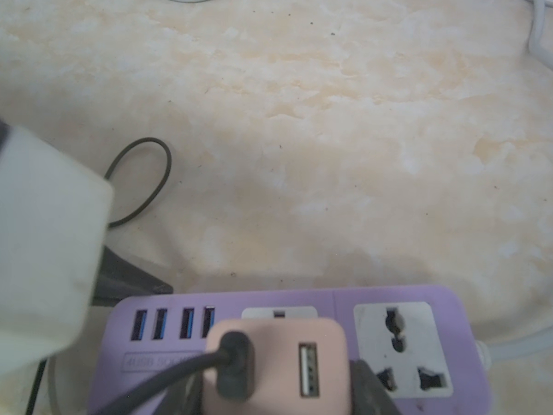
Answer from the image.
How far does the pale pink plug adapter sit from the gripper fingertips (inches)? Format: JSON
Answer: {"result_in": 0.9}
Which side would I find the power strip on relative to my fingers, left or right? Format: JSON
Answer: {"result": "right"}
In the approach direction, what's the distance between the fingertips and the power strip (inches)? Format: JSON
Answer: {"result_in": 0.9}
